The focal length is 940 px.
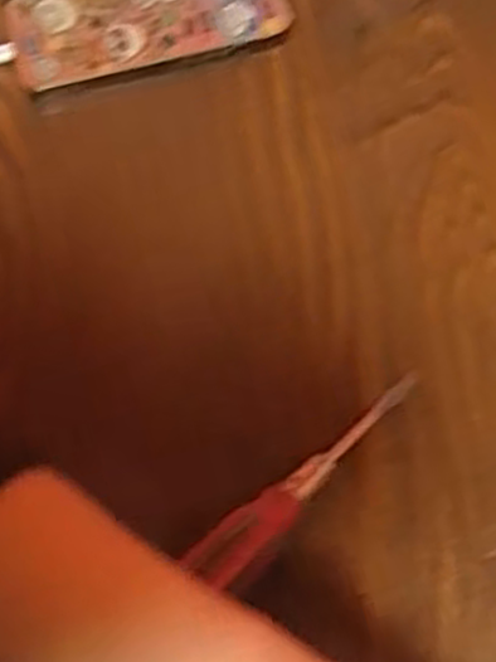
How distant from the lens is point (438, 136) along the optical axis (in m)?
0.478

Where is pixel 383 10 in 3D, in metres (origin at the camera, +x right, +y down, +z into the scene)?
(0.076, -0.180, 0.524)

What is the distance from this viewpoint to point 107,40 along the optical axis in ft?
1.656

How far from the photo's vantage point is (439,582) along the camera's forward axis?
14.51 inches

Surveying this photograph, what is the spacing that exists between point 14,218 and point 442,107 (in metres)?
0.224

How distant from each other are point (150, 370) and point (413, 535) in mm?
132

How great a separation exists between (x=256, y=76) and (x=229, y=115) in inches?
1.19

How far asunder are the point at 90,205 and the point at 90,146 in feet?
0.137

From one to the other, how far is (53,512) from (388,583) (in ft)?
0.496

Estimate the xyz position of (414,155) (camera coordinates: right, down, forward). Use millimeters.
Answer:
(84, -89, 474)

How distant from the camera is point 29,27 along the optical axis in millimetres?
519

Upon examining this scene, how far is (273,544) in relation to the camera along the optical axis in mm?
359

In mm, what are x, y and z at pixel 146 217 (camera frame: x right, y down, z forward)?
(-50, -56, 459)

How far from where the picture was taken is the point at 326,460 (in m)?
0.384

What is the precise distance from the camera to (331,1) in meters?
0.531

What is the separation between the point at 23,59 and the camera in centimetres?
50.8

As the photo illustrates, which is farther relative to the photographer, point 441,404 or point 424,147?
point 424,147

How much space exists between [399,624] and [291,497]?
6.2cm

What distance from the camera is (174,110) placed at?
49.7cm
